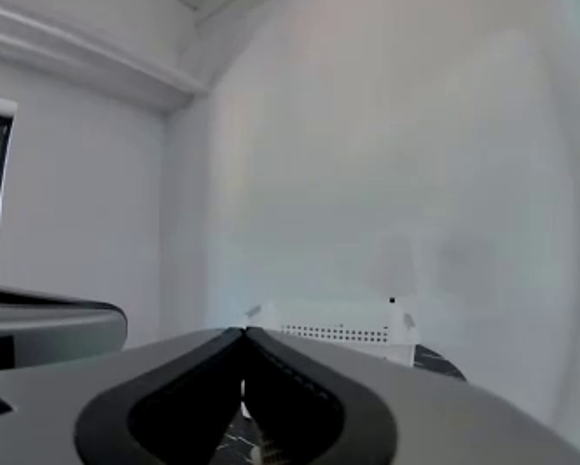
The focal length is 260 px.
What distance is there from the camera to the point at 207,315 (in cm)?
149.8

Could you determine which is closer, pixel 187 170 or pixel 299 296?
pixel 299 296

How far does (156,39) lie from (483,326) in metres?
2.570

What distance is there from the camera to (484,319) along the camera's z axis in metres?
0.818

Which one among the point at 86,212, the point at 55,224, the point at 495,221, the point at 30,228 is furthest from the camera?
the point at 86,212

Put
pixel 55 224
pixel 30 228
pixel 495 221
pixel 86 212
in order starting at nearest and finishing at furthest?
pixel 495 221
pixel 30 228
pixel 55 224
pixel 86 212

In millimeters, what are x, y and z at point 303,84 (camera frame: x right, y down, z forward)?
(78, -704, 1154)

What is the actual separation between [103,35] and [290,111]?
1.038 metres

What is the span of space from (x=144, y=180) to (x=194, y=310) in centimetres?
95.5

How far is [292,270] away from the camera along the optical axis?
120.5 cm

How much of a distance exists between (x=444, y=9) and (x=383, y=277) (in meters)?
1.083

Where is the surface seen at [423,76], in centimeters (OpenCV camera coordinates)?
(53.8, -58.8, 88.4)

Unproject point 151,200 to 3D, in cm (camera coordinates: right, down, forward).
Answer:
(-98.0, -21.7, 169.4)

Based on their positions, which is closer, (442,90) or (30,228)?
(442,90)

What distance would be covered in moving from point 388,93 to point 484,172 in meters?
0.470

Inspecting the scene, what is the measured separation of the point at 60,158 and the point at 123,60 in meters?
0.687

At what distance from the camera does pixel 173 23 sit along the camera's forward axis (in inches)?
65.09

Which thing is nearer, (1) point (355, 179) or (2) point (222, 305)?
(1) point (355, 179)

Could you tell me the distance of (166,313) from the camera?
172.0 cm

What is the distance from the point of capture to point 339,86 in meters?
1.060

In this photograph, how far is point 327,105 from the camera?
109.7 cm

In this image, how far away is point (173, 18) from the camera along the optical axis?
1647mm

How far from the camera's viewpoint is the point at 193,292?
1567mm
